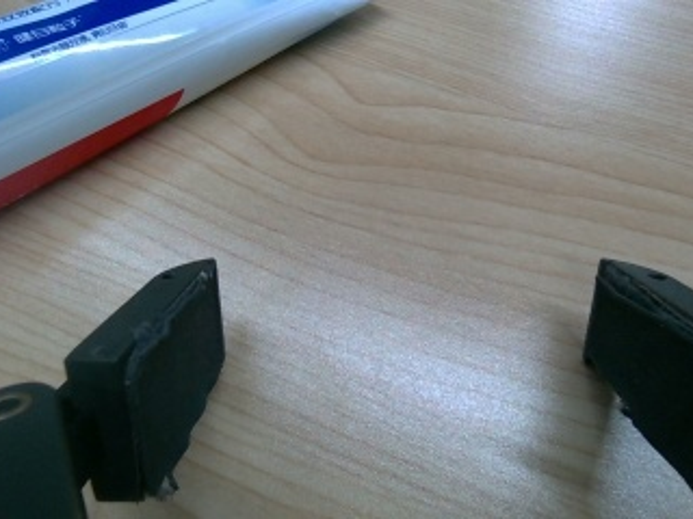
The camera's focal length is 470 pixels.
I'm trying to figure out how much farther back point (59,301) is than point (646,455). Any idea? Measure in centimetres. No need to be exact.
2 centimeters

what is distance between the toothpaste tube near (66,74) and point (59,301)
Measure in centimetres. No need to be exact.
5 centimeters

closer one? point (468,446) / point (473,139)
point (468,446)

